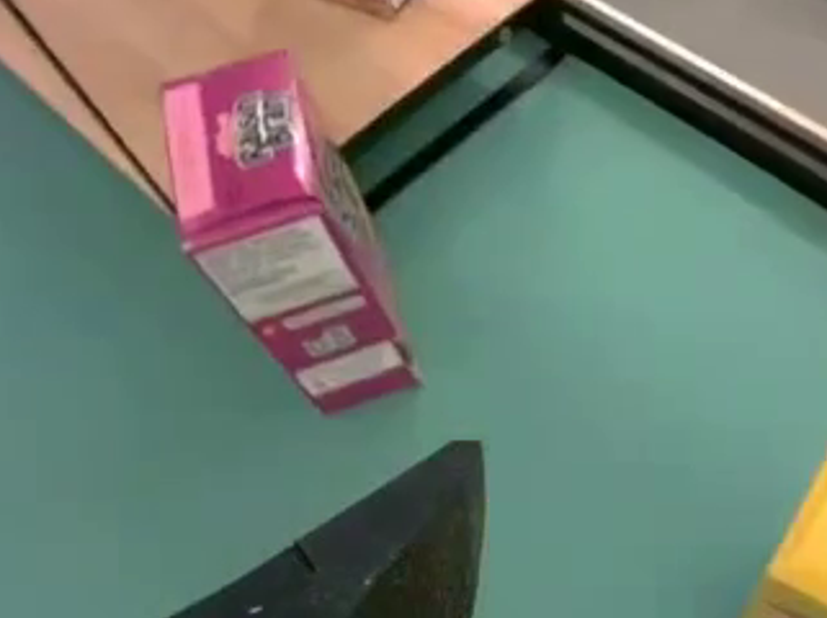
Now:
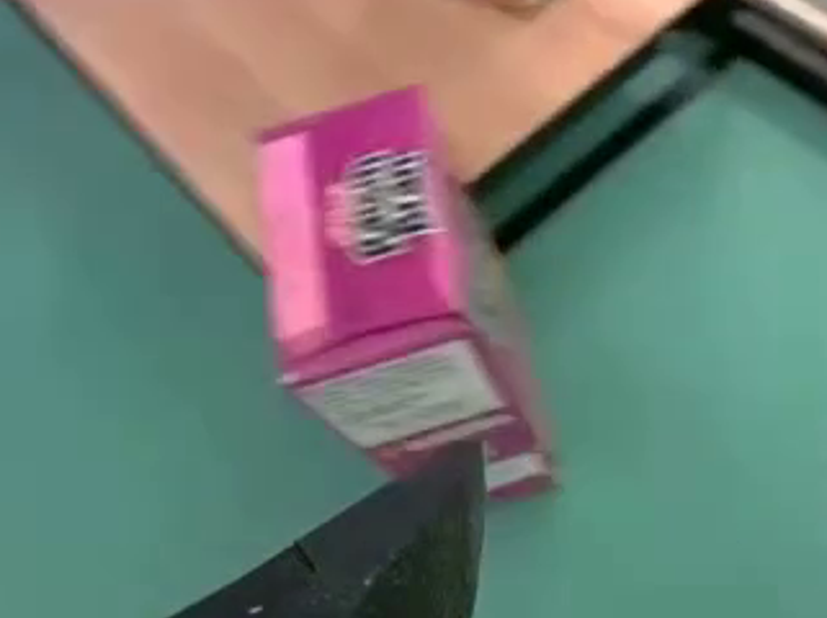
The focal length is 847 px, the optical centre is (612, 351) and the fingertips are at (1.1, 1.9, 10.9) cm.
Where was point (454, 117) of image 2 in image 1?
[326, 93]
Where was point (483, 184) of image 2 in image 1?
[351, 148]
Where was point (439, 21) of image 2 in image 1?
[318, 25]
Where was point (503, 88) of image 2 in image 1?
[368, 71]
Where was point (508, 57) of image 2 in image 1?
[373, 49]
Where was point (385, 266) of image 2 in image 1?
[260, 168]
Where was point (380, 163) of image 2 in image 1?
[257, 100]
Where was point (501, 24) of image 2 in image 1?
[368, 25]
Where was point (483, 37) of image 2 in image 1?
[353, 35]
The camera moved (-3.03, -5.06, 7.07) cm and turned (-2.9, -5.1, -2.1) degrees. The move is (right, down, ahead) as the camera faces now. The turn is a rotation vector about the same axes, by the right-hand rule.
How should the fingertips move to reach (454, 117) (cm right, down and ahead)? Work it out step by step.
Match in image 1: (326, 93)
Lens distortion: small
Corrected for the turn = (326, 93) rotated by (2.9, 5.1, 2.1) degrees = (414, 44)
Shift in y = 44 − 117 = -73 px
Pixels from centre = 44 − 351 = -307 px
Depth = (focal length × move down − pixels from centre × move ahead) ÷ shift = (847 × (-5.06) − (-307) × 7.07) ÷ (-73) = (-4285.82 − (-2170.49)) ÷ (-73) = -2115.33 ÷ (-73) = 29.0 cm
Right of the camera = (x − centre x) × depth ÷ focal length = (454 − 612) × 29.0 ÷ 847 = -5.4 cm
Down from the camera = (y − centre y) × depth ÷ focal length = (117 − 351) × 29.0 ÷ 847 = -8.0 cm
Offset = (right, down, depth) − fingertips = (-5.4, -8.0, 29.0) − (1.1, 1.9, 10.9) = (-6.5, -9.9, 18.1) cm
Is that point where the fingertips would close? no
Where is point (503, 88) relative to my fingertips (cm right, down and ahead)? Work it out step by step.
Match in image 1: (368, 71)
Lens distortion: small
Corrected for the turn = (368, 71) rotated by (2.9, 5.1, 2.1) degrees = (455, 22)
Shift in y = 22 − 88 = -66 px
Pixels from centre = 22 − 351 = -329 px
Depth = (focal length × move down − pixels from centre × move ahead) ÷ shift = (847 × (-5.06) − (-329) × 7.07) ÷ (-66) = (-4285.82 − (-2326.03)) ÷ (-66) = -1959.79 ÷ (-66) = 29.7 cm
Right of the camera = (x − centre x) × depth ÷ focal length = (503 − 612) × 29.7 ÷ 847 = -3.8 cm
Down from the camera = (y − centre y) × depth ÷ focal length = (88 − 351) × 29.7 ÷ 847 = -9.2 cm
Offset = (right, down, depth) − fingertips = (-3.8, -9.2, 29.7) − (1.1, 1.9, 10.9) = (-4.9, -11.1, 18.8) cm
Is that point where the fingertips would close? no
